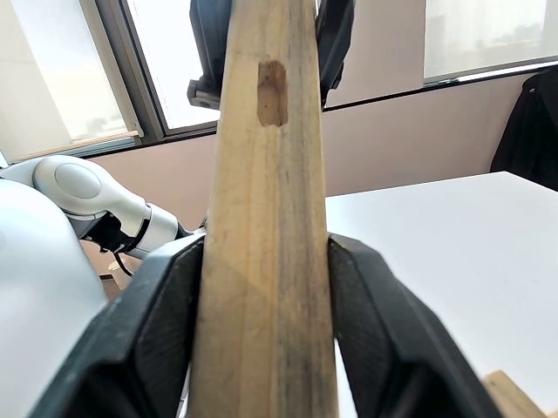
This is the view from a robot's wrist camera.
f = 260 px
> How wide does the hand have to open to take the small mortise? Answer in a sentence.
The real width of the small mortise is roughly 0.5 in.
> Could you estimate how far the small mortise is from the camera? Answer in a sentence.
The estimated depth of the small mortise from the camera is 4.4 in.
